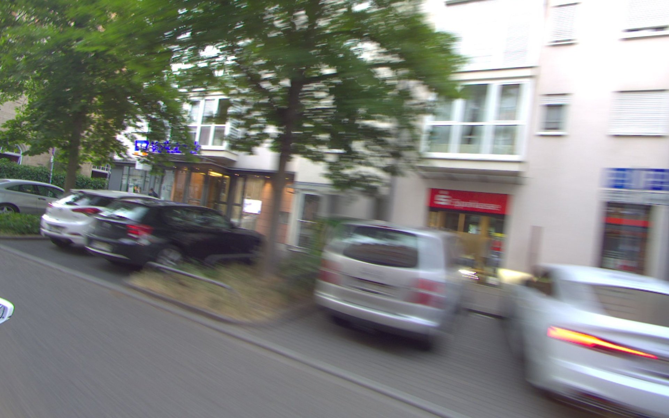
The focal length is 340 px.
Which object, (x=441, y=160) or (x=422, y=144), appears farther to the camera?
(x=441, y=160)

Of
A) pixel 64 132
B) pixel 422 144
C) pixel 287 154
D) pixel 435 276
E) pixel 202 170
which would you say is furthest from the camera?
pixel 202 170

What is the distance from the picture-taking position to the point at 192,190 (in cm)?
1756

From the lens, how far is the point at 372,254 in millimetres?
5265

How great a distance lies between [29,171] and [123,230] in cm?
2094

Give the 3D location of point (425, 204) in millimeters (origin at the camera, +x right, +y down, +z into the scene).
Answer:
(3174, -472, 12193)

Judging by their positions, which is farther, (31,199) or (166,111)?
(31,199)

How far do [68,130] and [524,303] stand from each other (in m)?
11.3

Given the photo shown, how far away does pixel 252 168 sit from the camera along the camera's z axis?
15.9 meters

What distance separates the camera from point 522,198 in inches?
427

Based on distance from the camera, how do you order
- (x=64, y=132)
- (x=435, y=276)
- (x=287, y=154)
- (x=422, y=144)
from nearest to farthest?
(x=435, y=276) < (x=422, y=144) < (x=287, y=154) < (x=64, y=132)

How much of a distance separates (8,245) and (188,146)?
5.10 m

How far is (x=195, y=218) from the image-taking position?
766cm

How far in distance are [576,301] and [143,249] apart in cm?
662

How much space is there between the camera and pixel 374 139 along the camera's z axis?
249 inches

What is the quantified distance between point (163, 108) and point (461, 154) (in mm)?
9279

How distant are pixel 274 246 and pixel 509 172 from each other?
304 inches

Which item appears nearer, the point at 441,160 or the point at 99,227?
the point at 99,227

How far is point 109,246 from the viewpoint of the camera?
629 centimetres

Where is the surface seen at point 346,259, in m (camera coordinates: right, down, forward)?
(0.14, 0.54, 4.67)

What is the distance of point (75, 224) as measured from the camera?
25.1 feet

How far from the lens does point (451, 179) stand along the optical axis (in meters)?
11.8

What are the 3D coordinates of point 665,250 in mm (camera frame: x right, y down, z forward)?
(8757, 814, 9138)
